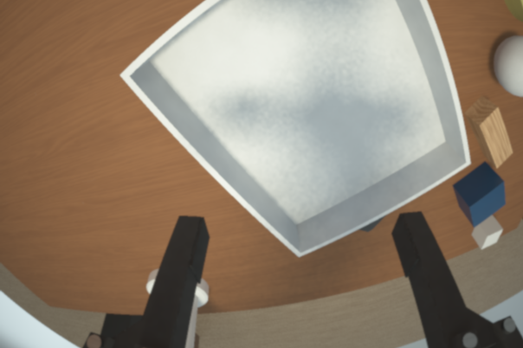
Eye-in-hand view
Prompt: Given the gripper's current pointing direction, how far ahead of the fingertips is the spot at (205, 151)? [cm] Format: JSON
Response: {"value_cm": 10.3}

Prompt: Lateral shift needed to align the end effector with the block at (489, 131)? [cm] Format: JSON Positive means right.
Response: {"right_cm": 19.7}

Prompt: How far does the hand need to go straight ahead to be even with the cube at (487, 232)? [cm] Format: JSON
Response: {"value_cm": 12.9}

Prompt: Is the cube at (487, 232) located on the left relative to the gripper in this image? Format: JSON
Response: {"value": false}

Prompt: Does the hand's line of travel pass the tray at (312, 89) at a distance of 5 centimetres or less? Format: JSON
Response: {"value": true}

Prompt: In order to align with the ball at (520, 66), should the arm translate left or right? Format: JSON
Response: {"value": "right"}

